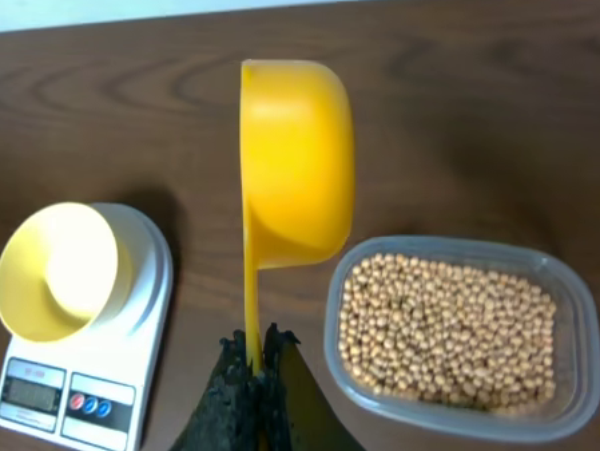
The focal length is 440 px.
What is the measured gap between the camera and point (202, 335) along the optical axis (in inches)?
15.25

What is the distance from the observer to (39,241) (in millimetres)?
367

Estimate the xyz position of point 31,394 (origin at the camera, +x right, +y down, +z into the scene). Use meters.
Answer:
(-0.248, 0.156, 0.374)

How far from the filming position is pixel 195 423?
0.066m

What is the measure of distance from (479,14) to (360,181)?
21.4 cm

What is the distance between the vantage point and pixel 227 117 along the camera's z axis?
45.9 cm

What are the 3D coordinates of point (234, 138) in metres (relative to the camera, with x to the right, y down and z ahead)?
(-0.069, -0.091, 0.448)

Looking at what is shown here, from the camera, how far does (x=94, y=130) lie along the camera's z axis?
482 mm

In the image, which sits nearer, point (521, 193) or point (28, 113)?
point (521, 193)

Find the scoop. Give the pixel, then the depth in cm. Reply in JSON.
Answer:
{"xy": [291, 155], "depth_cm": 9.9}

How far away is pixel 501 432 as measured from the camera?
273mm

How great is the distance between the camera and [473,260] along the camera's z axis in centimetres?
31.5

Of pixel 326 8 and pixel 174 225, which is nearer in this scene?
pixel 174 225

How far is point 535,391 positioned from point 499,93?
26.2 cm

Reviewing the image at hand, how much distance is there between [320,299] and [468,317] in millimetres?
119

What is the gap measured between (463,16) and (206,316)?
1.280 ft

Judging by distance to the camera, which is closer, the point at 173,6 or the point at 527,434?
the point at 527,434

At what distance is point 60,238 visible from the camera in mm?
376
